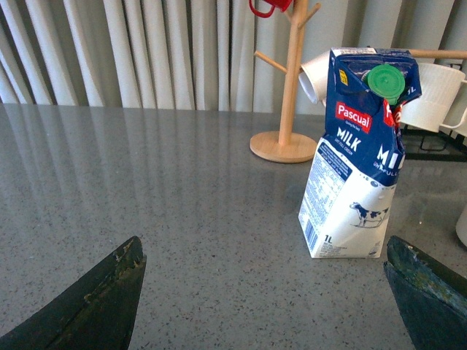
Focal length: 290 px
If the green cap at column 384, row 79 and the wooden mug tree were accidentally swapped, on which side of the green cap at column 384, row 79 would the wooden mug tree then be, right or left?

right

Which way would you flick the green cap at column 384, row 79, right or left from the camera's view, to widen its gap to the wooden mug tree?

right

A rope from the camera is just long enough to reach the green cap at column 384, row 79. Would it reach the wooden mug tree too?

no

